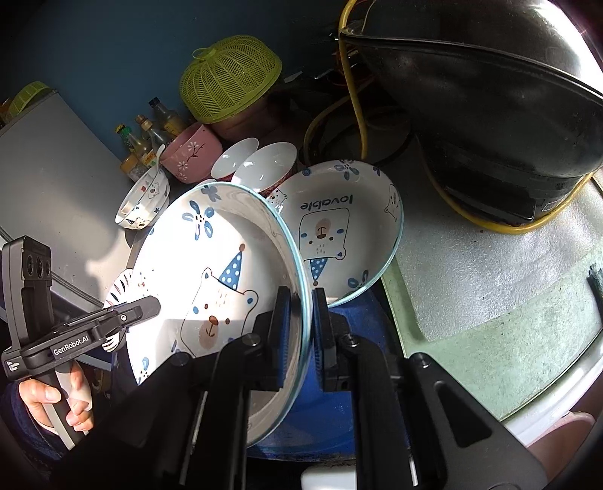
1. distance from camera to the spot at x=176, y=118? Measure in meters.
around 0.555 meters
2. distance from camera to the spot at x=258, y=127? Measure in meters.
around 0.483 meters
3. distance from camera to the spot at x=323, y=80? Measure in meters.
around 0.301 meters
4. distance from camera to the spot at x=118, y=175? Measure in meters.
around 0.608 meters
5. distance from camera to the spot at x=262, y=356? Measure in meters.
around 0.074 meters
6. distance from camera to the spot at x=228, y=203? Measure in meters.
around 0.160 meters
